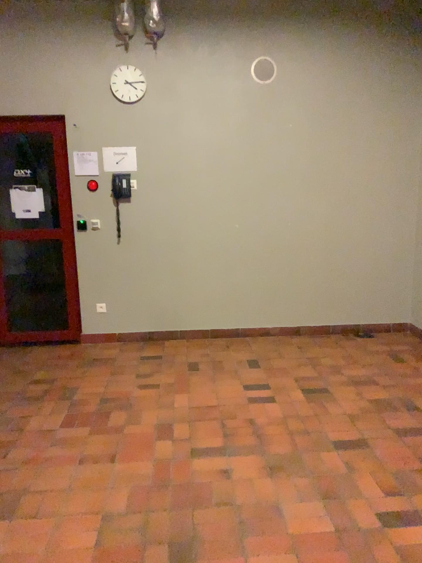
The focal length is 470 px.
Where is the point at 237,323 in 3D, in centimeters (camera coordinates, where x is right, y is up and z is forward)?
(27, -47, 461)

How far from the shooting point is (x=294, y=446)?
2.65m

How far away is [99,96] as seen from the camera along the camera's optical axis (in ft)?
13.5

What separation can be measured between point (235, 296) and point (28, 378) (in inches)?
77.8

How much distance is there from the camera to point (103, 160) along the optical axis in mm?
4211

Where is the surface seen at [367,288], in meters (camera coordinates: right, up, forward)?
(1.54, -0.13, 4.59)

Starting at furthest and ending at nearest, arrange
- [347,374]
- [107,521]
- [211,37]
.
[211,37] > [347,374] > [107,521]

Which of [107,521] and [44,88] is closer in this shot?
[107,521]

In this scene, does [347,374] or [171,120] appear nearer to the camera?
[347,374]

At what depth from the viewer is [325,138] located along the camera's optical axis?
4.29 m

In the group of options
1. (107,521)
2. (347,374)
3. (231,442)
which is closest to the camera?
(107,521)

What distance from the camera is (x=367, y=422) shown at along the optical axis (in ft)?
9.48

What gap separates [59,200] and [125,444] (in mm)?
2466

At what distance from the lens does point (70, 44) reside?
4016mm

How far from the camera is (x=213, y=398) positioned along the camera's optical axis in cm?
329

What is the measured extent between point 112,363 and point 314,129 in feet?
9.02

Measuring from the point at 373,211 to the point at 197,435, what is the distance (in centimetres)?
280

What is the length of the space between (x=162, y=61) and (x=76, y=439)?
316 cm

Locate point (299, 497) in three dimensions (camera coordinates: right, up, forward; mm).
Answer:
(422, -1052, 2221)

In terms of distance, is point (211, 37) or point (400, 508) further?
point (211, 37)

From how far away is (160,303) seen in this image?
14.8 feet

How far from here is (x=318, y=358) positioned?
396 centimetres

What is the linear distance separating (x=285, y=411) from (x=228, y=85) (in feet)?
9.24
